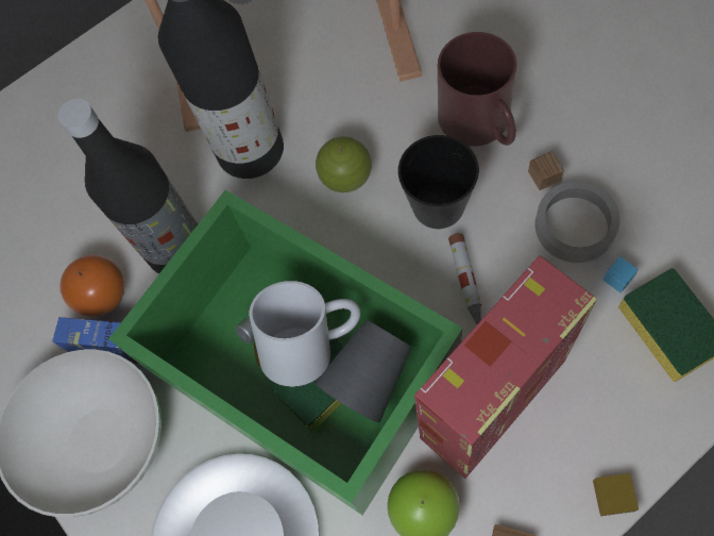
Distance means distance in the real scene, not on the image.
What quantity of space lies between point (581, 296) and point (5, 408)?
0.61 metres

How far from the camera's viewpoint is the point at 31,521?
1.37 m

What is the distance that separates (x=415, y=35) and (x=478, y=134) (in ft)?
0.62

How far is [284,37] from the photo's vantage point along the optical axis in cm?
111.4

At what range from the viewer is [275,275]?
979 millimetres

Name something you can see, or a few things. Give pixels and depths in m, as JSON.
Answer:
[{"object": "mug", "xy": [476, 76], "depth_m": 1.034}, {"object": "cup", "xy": [366, 371], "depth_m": 0.814}, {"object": "sponge", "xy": [674, 324], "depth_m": 0.878}, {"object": "bowl", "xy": [78, 433], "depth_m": 0.929}]

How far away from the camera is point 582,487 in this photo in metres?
0.86

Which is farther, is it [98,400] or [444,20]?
[444,20]

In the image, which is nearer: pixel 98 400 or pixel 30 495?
pixel 30 495

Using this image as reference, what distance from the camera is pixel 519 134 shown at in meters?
1.02

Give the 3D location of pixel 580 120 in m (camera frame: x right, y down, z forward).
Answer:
(0.282, -0.186, 1.023)

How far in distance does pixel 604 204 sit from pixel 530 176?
0.10m

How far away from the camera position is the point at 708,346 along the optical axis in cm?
86.5

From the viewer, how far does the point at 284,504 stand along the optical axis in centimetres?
87.2

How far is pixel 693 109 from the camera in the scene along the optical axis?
1014 millimetres

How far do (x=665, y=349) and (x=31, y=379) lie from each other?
2.253 feet

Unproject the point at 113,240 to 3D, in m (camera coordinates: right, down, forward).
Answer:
(-0.301, -0.034, 1.021)

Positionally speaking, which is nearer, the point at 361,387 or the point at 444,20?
the point at 361,387
